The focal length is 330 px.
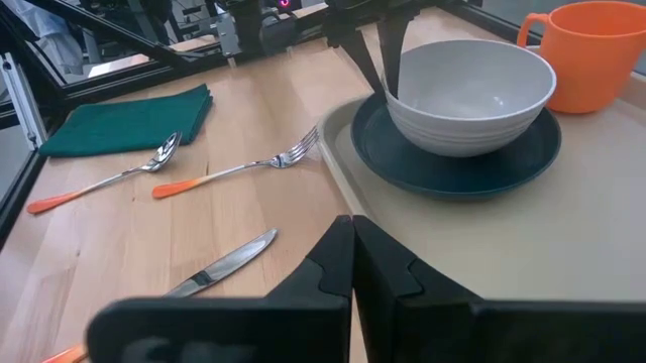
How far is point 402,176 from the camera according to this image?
0.321 meters

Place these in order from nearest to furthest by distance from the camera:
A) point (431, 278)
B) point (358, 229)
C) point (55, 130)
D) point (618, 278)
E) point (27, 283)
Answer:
1. point (431, 278)
2. point (358, 229)
3. point (618, 278)
4. point (27, 283)
5. point (55, 130)

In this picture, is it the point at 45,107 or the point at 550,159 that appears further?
the point at 45,107

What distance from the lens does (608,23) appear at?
0.333m

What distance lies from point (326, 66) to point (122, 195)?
1.163ft

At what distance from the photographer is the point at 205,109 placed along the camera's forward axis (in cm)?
48.9

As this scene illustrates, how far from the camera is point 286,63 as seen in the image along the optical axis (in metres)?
0.569

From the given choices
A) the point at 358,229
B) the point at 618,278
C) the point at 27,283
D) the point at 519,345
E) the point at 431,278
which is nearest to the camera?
the point at 519,345

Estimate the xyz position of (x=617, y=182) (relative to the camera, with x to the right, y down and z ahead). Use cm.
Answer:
(26.7, 0.2, 29.1)

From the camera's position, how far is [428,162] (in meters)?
0.330

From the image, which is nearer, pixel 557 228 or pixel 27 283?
pixel 557 228

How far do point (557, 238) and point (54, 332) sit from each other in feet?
1.398

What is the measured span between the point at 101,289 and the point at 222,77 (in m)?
0.394

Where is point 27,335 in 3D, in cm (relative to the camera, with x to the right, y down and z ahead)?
(-25.0, 13.3, 27.4)

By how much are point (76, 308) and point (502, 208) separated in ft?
1.278

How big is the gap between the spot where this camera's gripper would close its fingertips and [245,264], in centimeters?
20.8

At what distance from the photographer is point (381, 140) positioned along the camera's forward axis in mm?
357

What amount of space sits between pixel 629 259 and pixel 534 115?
128mm

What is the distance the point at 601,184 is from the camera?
29.2cm

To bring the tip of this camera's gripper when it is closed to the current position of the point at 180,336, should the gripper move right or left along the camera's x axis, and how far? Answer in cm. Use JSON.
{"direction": "left", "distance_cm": 2.5}

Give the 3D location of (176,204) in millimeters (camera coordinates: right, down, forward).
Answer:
(-162, 28, 361)

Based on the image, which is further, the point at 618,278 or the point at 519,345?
the point at 618,278

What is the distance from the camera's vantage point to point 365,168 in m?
0.353

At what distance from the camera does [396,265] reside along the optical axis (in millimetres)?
71

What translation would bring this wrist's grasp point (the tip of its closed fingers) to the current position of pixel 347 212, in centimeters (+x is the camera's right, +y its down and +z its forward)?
(1.4, 1.3, 20.7)

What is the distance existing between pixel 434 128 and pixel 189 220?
258 mm

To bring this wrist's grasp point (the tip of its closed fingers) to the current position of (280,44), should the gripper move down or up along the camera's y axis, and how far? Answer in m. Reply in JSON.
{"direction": "up", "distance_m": 0.139}
